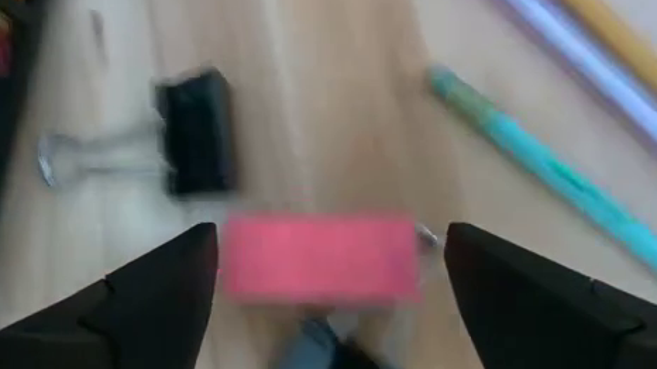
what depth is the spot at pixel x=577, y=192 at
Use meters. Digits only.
0.130
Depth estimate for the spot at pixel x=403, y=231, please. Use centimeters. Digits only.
11.9
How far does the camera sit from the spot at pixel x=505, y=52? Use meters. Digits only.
0.135
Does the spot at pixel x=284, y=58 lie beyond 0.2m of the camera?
No.
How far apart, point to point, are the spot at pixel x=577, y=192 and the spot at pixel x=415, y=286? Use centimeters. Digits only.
5.4
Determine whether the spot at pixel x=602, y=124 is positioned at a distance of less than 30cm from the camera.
Yes.
